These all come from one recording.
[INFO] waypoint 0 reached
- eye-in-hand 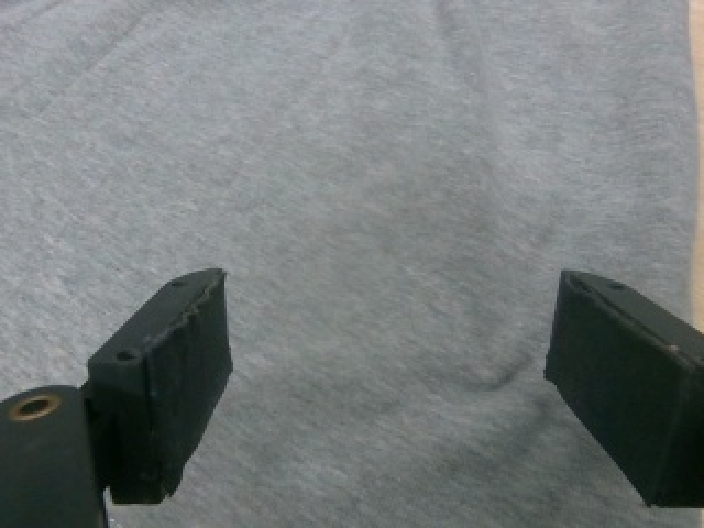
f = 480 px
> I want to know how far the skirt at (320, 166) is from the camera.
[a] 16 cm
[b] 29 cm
a
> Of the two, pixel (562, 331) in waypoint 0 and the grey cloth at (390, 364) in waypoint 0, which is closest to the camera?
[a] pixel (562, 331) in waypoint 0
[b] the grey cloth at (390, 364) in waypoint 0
a
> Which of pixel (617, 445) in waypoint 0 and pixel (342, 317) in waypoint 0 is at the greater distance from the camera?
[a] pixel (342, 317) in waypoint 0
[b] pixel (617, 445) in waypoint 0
a
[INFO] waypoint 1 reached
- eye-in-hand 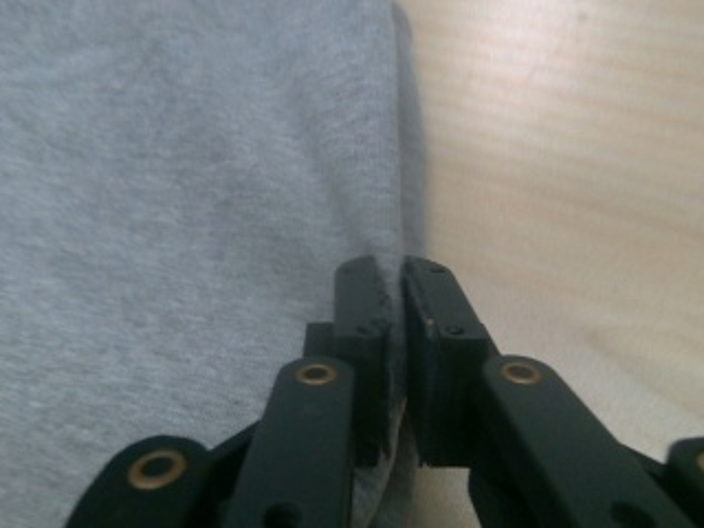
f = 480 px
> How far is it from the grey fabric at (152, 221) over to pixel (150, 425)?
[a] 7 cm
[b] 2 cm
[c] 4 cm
a
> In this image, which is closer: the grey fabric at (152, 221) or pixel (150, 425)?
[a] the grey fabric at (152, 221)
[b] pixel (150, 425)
b
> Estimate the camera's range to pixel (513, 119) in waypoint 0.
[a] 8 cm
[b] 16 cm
b
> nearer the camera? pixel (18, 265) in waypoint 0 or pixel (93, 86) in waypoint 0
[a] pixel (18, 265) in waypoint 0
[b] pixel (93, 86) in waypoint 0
a
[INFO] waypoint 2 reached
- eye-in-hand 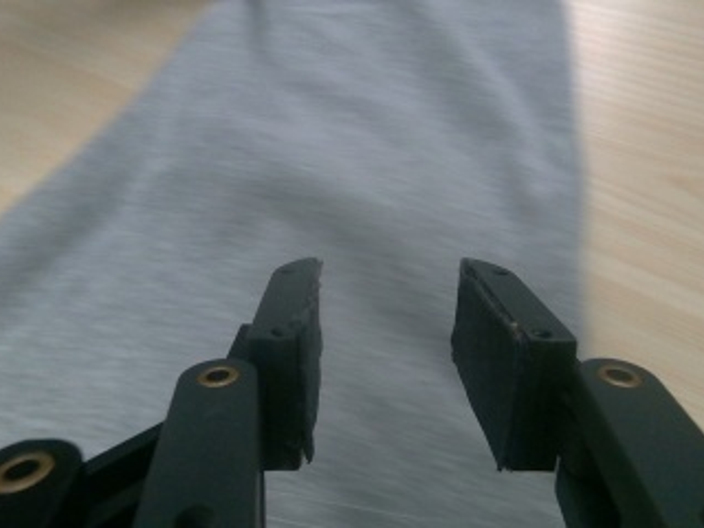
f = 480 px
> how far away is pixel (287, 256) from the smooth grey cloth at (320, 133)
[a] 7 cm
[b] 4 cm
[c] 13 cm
a
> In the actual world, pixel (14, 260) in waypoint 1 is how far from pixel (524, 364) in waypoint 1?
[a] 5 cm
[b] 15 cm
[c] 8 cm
b
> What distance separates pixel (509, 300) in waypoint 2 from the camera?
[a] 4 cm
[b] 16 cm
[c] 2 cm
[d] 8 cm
d
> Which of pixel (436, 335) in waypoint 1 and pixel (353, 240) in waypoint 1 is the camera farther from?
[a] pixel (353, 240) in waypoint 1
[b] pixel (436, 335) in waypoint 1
a
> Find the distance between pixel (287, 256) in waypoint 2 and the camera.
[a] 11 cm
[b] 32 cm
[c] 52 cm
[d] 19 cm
d
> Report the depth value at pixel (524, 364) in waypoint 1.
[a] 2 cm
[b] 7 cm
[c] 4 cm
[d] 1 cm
b
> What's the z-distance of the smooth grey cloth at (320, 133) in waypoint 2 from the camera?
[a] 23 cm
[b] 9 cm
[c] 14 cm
a
